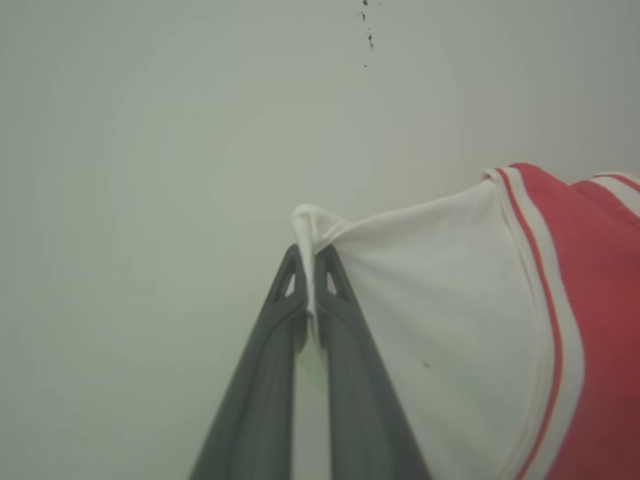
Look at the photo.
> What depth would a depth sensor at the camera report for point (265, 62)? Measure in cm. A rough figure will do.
Roughly 24 centimetres
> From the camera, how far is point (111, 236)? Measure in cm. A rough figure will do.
Roughly 25 centimetres
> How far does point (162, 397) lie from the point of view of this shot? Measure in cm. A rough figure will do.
Roughly 26 centimetres
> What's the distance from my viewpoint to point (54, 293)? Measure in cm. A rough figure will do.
Roughly 25 centimetres
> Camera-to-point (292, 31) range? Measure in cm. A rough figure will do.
Roughly 24 centimetres
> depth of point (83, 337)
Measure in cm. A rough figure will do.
Roughly 26 centimetres
